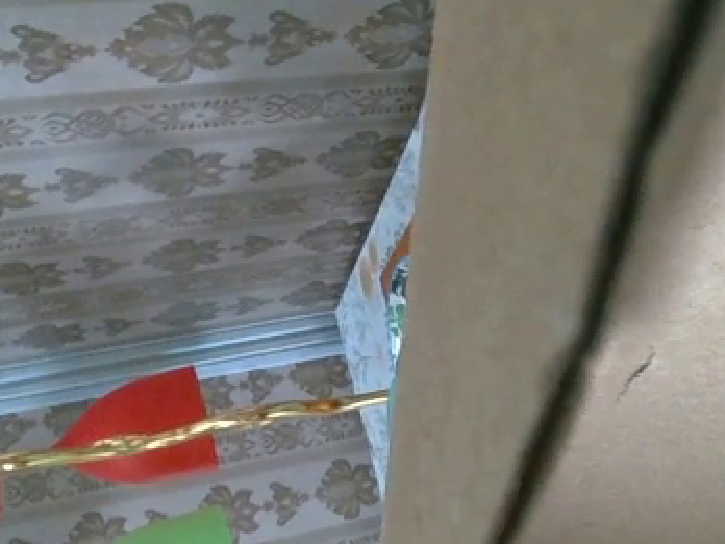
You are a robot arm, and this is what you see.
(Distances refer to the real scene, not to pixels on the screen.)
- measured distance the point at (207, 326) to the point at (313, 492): 0.218 meters
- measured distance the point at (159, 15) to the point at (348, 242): 0.367 meters
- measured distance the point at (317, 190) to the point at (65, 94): 0.233 meters
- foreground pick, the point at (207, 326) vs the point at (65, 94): the point at (65, 94)
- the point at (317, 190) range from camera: 0.674 meters
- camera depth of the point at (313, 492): 0.888 meters
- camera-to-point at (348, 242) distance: 0.784 meters
